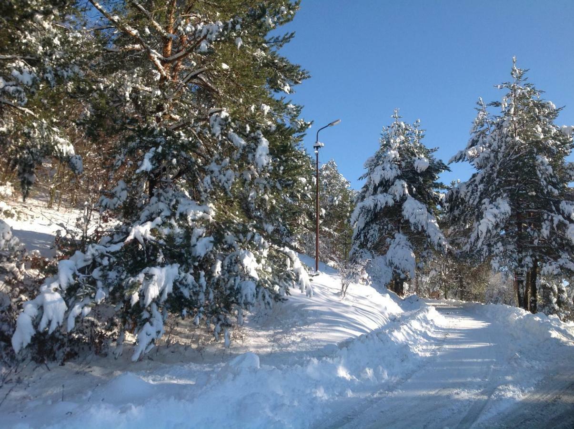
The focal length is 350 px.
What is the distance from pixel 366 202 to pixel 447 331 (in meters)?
11.4

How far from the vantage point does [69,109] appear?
7.92 meters

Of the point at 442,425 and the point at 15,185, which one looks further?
the point at 15,185

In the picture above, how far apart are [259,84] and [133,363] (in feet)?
23.2

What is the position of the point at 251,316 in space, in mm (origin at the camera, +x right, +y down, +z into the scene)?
(-1067, 3094, 10539)

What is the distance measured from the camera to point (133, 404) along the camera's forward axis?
14.0 feet

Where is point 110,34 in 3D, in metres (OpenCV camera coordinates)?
(-4.49, -4.58, 8.86)

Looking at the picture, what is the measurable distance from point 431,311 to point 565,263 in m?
7.56

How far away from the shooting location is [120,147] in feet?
24.4

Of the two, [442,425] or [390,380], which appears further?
[390,380]

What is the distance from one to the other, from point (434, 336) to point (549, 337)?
9.21ft

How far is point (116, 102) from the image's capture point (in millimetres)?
7934

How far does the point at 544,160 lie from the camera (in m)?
16.6

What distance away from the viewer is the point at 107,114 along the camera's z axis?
744cm

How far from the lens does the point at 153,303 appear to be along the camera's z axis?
224 inches

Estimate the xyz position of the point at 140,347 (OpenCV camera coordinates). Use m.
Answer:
(-2.28, 2.07, 5.43)

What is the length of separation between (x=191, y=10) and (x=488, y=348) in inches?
445

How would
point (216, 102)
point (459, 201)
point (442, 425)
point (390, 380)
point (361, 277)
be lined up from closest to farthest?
point (442, 425) < point (390, 380) < point (216, 102) < point (361, 277) < point (459, 201)

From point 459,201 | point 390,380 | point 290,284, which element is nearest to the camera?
point 390,380

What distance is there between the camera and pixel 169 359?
6996mm

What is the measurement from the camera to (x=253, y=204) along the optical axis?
8.73 metres

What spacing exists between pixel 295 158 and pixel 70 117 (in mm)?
5348

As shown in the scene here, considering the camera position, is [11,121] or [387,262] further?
[387,262]
